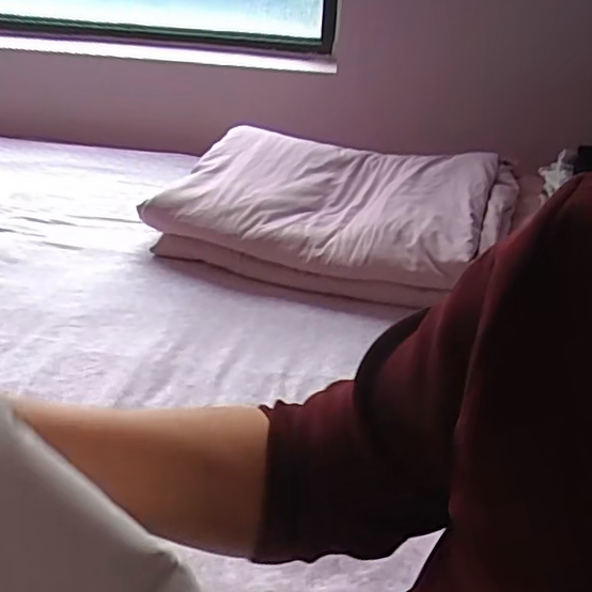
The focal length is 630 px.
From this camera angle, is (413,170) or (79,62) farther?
(79,62)

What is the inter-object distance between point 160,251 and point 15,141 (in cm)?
68.7

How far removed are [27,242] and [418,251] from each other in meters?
0.728

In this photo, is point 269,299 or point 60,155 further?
point 60,155

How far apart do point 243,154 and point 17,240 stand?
18.50 inches

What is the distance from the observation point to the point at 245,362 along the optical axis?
3.106 ft

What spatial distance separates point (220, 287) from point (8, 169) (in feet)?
2.316

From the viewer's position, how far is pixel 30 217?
127.3 cm

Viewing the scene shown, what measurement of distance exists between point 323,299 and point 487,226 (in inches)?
12.34

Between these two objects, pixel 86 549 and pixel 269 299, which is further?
pixel 269 299

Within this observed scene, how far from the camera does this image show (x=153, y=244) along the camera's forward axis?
1.199 m

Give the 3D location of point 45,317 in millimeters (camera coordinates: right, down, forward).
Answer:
(-400, 35, 1001)

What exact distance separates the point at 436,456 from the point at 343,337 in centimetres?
71.6

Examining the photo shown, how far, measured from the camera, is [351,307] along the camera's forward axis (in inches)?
40.62

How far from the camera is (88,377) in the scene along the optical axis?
0.900 m

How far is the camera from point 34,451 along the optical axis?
0.267 metres

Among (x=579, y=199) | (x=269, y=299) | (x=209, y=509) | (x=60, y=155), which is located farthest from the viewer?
(x=60, y=155)

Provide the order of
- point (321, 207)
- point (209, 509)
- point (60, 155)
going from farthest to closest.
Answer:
point (60, 155) → point (321, 207) → point (209, 509)

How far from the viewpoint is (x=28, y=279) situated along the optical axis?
108.8cm

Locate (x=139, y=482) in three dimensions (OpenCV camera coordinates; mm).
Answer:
(-84, 100, 337)

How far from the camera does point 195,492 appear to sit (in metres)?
0.348

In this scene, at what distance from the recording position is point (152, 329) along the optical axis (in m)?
0.983

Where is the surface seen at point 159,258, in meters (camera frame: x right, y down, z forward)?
(-0.252, -0.070, 1.158)
